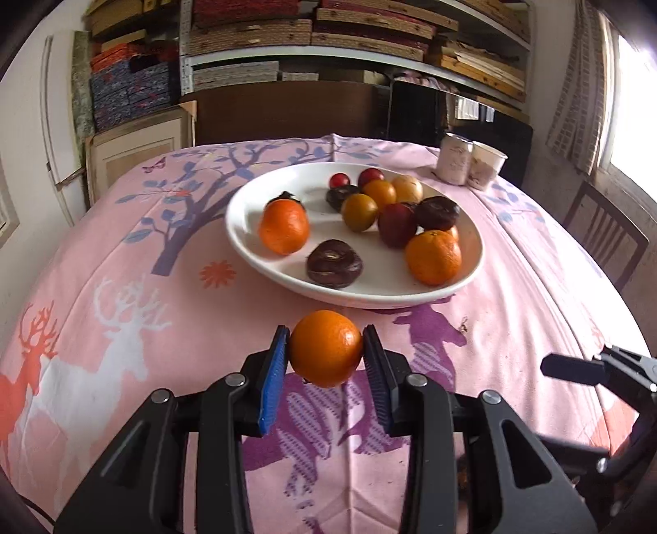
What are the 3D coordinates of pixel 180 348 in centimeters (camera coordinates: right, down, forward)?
(-10.2, 5.5, 15.1)

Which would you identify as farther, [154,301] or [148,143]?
[148,143]

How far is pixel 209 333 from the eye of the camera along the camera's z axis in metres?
0.16

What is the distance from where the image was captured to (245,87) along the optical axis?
842 millimetres

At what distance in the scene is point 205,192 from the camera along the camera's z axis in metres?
0.32

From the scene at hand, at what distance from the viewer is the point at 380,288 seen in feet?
0.65

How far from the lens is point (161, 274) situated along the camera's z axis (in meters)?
0.20

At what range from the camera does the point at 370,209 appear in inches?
9.19

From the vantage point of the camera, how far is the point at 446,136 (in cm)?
37.6

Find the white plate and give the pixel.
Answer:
(242, 230)

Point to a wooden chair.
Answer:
[603,234]

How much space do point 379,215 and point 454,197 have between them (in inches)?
8.45

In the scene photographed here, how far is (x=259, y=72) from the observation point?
84.3cm

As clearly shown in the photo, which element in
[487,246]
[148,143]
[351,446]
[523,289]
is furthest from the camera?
[148,143]

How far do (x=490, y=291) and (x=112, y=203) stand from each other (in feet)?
1.76

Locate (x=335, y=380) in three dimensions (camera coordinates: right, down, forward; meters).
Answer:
(0.005, 0.051, 0.108)

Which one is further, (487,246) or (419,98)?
(419,98)

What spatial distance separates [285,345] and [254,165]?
1.236 ft

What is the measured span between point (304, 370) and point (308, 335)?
1.7 cm
